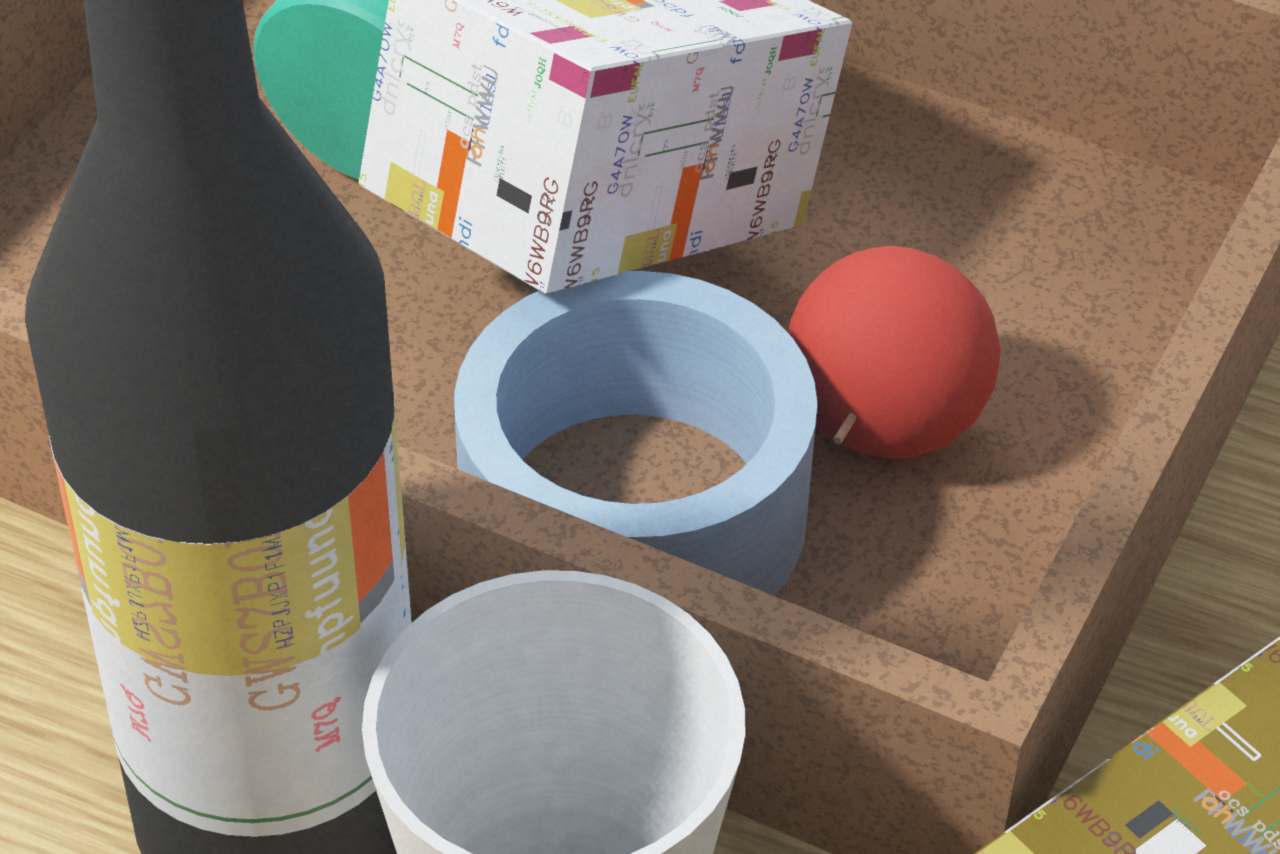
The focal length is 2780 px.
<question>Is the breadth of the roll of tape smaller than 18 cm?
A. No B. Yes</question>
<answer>B</answer>
